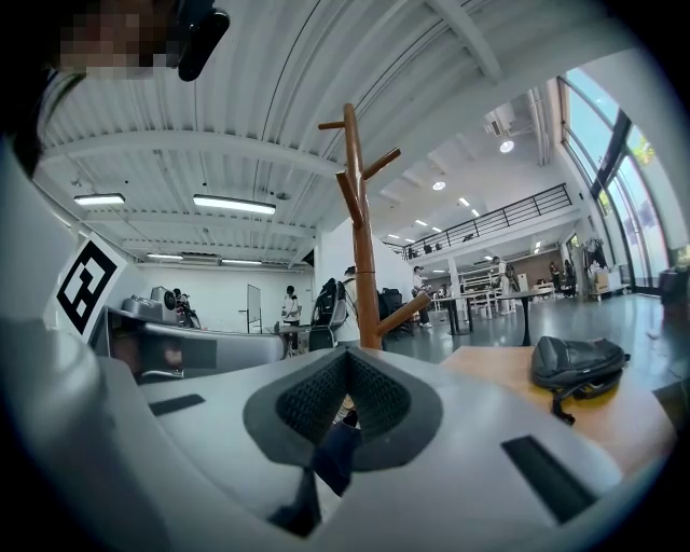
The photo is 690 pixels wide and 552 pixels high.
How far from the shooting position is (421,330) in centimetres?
380.7

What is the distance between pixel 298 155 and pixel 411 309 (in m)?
2.080

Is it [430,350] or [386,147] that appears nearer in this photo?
[386,147]

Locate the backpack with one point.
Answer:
[577,361]

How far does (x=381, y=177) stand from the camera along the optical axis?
6.302 feet

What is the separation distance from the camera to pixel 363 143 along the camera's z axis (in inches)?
63.36

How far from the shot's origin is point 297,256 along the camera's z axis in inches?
199.04

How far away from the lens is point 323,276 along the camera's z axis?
325.7 cm

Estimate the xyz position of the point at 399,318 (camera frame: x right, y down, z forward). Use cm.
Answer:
(7.7, 6.8, 22.9)

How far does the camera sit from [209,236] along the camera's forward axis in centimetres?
357.0

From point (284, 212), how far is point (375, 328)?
3302 millimetres

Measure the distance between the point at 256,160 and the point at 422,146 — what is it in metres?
1.972

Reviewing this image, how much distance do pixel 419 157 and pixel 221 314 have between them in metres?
6.754

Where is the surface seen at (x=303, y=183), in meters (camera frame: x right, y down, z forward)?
(-0.664, -1.345, 2.251)

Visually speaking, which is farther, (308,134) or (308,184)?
(308,184)

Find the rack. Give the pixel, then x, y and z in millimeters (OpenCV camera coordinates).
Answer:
(361,238), at (23, -54, 257)

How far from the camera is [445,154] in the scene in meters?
4.118

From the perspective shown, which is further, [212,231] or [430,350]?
[212,231]

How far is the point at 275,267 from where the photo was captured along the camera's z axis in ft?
19.144
